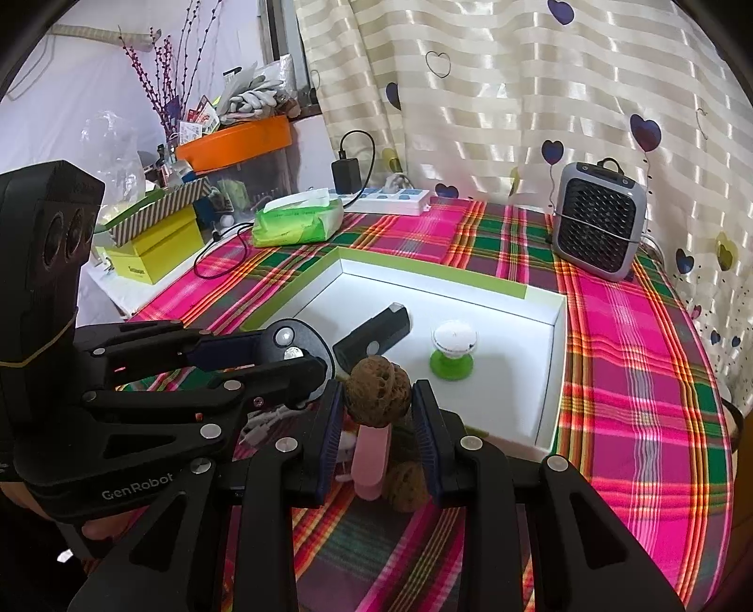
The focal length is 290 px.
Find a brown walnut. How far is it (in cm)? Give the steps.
Pixel: (377, 391)
Edges: (356, 422), (397, 365)
Size in the image = √((397 − 356)² + (422 − 365)²) = 70 px
Actual size ≈ 2.9 cm
Depth = focal length × actual size ÷ size in the image = 290 × 2.9 ÷ 70 = 12.0 cm
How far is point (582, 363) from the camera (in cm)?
19.6
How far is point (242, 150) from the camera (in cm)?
45.5
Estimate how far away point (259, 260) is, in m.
0.395
